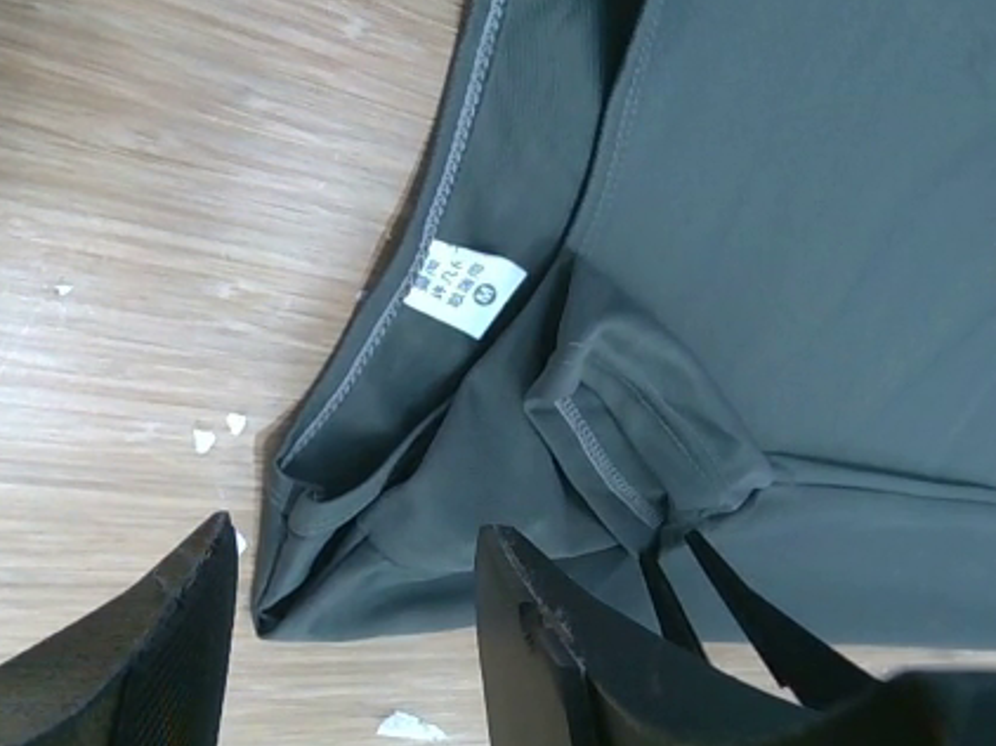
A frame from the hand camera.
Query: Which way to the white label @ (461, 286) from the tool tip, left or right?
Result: From what I can see, right.
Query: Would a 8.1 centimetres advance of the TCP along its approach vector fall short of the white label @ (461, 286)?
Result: Yes.
